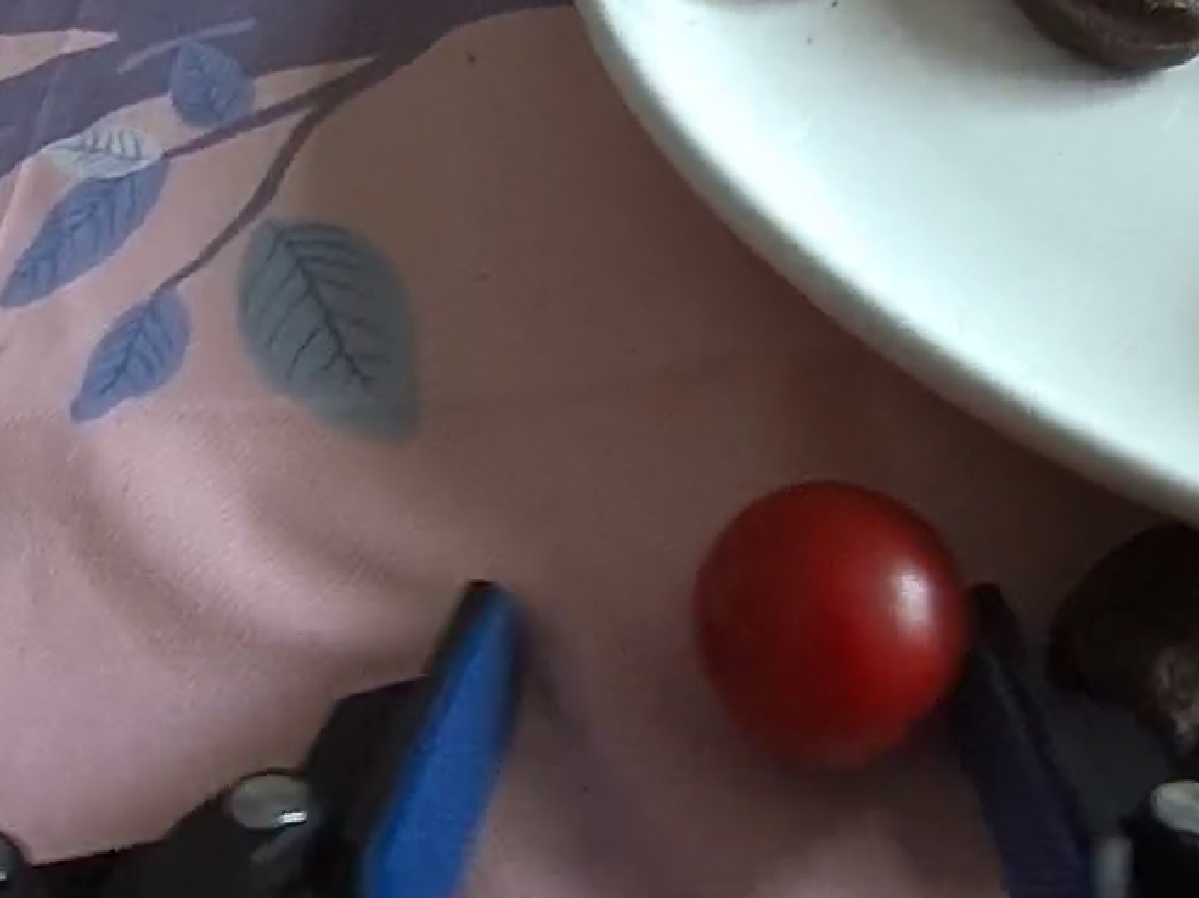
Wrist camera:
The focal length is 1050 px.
Query: The red tomato @ [827, 598]: which way does the white plate @ [1176, 277] have to move to get there, right or left?
Result: left
Query: So to get the red tomato @ [827, 598] to the white plate @ [1176, 277], are we moving it closer to the camera or farther from the camera?
Result: farther
Query: Up or down in the image: which way must the white plate @ [1176, 277] move to reach the red tomato @ [827, 598]?
Result: down
Query: Does the red tomato @ [827, 598] measure less than 4cm in width? Reply YES or NO.
Result: YES.
